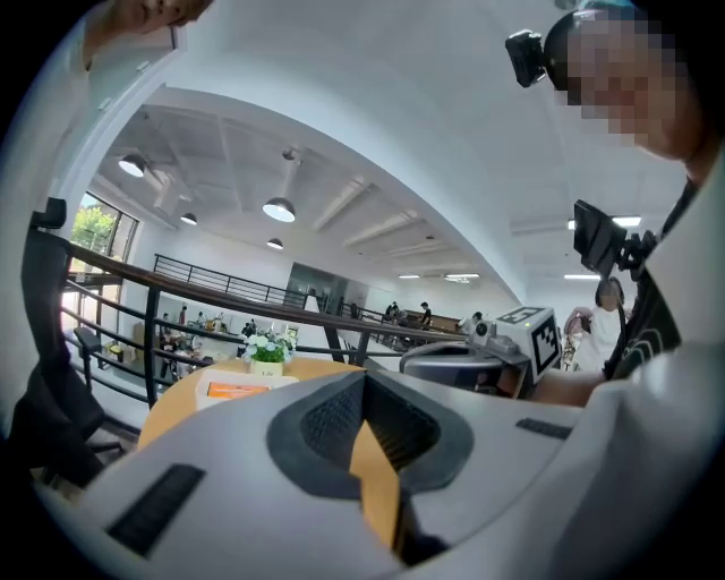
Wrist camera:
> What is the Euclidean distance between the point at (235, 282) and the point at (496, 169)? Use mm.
6190 mm
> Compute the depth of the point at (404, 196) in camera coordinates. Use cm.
113 cm
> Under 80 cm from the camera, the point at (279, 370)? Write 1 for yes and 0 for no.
1
